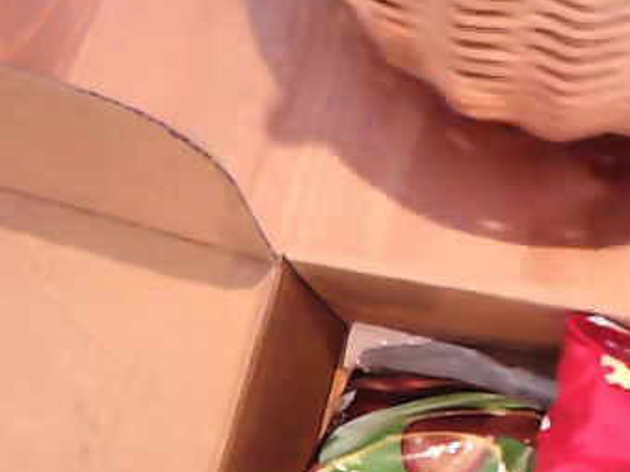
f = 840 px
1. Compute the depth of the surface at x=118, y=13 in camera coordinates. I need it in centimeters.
about 34.7 centimeters
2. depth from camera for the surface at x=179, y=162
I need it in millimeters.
about 179 millimeters
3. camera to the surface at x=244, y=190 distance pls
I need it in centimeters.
about 30.6 centimeters
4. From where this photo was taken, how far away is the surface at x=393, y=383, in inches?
about 9.6 inches
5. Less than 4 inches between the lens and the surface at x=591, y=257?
no
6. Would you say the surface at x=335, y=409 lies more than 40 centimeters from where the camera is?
no
